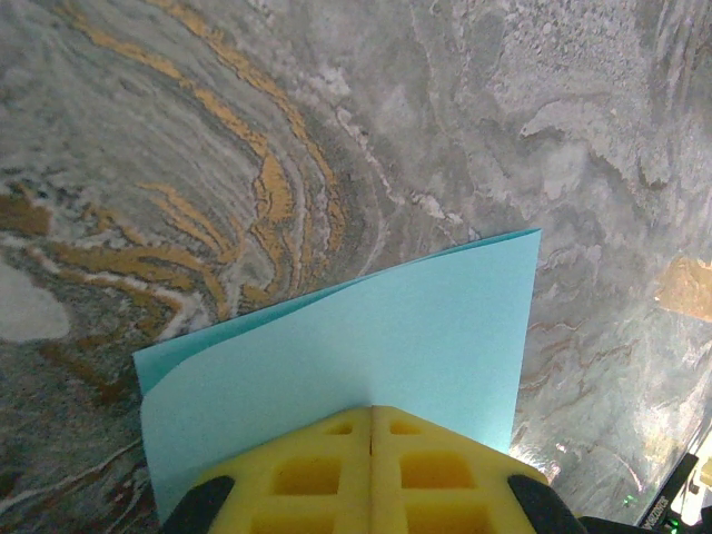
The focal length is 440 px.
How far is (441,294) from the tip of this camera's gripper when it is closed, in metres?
0.034

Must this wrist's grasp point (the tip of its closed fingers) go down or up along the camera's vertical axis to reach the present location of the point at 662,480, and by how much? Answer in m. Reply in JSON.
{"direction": "down", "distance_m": 0.142}

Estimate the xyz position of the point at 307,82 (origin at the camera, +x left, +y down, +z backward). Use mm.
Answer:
(8, -28, -65)

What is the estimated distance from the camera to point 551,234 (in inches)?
5.00

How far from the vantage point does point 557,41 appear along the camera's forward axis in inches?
4.15

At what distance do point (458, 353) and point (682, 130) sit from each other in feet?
0.500

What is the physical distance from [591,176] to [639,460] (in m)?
0.240

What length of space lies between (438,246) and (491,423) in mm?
66

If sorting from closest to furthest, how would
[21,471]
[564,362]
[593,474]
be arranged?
[21,471] < [564,362] < [593,474]

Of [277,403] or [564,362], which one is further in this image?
[564,362]

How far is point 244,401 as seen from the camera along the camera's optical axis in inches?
2.79

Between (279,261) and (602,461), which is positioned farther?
(602,461)

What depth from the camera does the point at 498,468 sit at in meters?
0.065

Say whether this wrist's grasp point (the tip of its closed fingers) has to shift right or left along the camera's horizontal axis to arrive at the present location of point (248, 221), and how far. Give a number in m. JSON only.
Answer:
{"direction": "left", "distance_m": 0.018}

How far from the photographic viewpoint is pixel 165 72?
2.08 inches

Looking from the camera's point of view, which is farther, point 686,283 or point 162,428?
point 686,283

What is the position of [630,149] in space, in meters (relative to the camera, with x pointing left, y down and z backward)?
(-0.093, -0.041, -0.150)

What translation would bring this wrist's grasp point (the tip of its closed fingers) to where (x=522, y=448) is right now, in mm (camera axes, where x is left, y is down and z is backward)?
(-55, 29, -60)

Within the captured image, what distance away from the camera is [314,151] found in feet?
0.227

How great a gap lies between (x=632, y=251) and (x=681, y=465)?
0.344m

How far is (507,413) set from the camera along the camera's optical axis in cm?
13.6

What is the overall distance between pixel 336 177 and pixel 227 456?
0.050m

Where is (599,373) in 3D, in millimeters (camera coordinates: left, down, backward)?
(-102, 45, -186)

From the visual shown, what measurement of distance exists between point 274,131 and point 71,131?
2.6cm

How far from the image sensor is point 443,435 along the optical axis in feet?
0.247

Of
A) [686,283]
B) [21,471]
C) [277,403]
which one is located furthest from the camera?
[686,283]

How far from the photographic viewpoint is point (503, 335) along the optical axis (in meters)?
0.121
